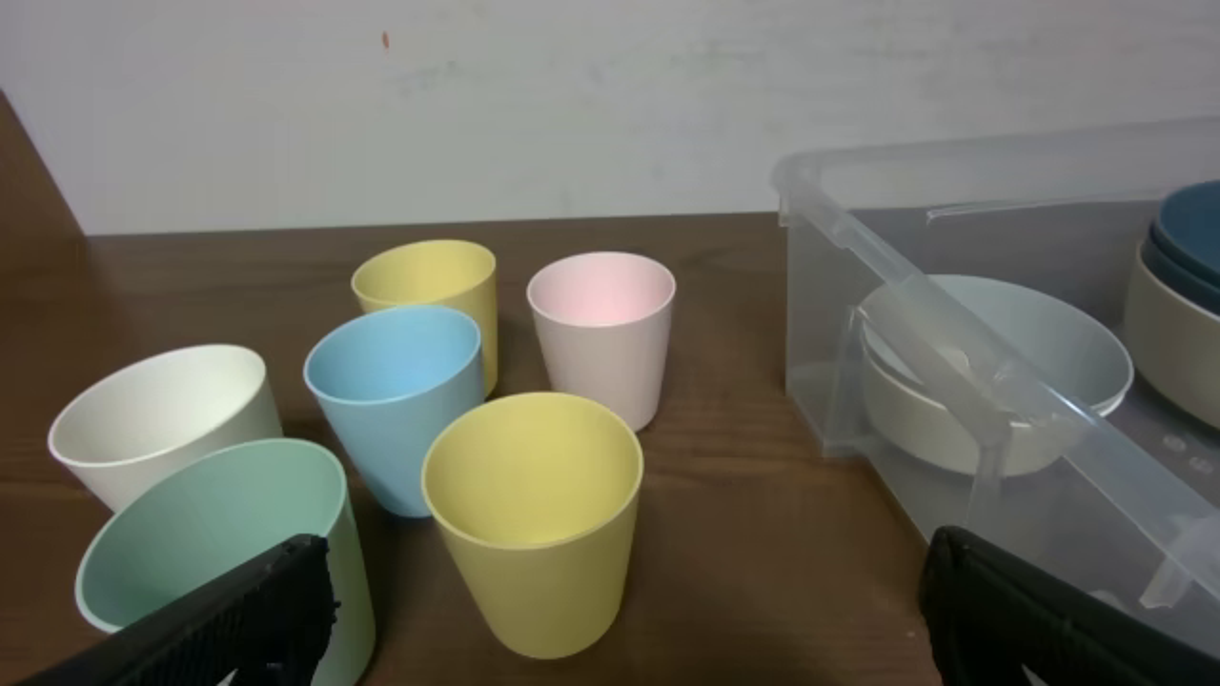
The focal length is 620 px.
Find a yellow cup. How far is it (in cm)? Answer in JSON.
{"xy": [536, 460], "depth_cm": 25.3}
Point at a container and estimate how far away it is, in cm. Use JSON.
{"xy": [1022, 210], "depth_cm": 34.6}
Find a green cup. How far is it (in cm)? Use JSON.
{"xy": [260, 494], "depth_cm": 23.3}
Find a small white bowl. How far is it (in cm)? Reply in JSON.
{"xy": [1060, 340], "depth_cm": 30.4}
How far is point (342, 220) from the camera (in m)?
0.595
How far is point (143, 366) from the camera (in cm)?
27.2
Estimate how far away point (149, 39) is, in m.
0.504
